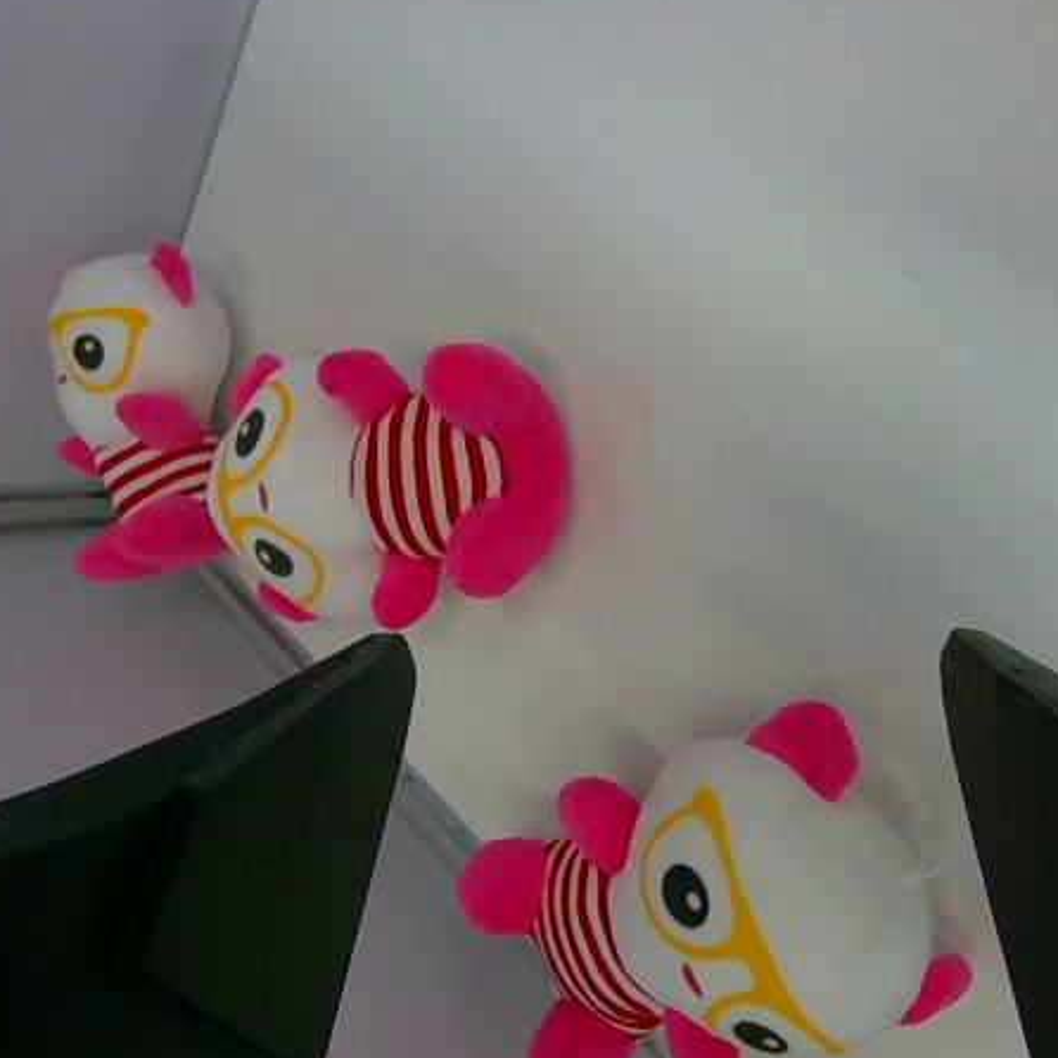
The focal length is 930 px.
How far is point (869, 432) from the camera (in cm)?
36.3
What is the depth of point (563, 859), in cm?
39.9
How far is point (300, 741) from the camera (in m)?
0.107
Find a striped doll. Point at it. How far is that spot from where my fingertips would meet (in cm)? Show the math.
Where the fingertips would meet: pixel (672, 657), depth ≈ 14.9 cm
Striped doll: pixel (361, 489), depth ≈ 41.3 cm
Ahead = object depth - fingertip depth = 41.3 - 14.9 = 26.4 cm
Right of the fingertips ≈ -13.7 cm
Down from the fingertips ≈ -4.0 cm
Distance = √(ahead² + right² + down²) = √(26.4² + (-13.7)² + (-4.0)²) = 30.0 cm
